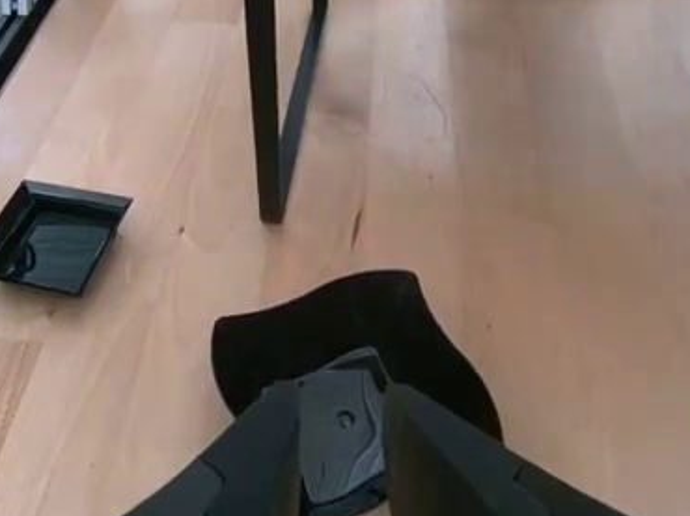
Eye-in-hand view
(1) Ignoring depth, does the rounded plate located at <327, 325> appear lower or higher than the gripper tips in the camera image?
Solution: Higher.
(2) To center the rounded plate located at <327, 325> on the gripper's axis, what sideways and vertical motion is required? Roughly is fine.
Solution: 0.01 meters right, then 0.03 meters down.
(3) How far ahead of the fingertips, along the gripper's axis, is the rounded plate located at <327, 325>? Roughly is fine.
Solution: 0.13 meters.
